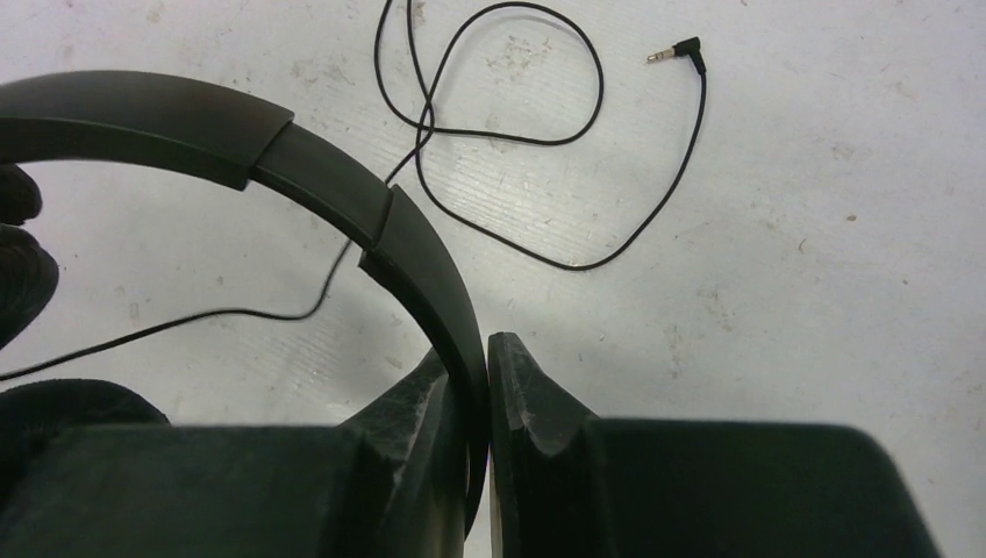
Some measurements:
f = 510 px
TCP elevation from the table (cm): 14.0
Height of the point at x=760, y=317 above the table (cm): 0.0
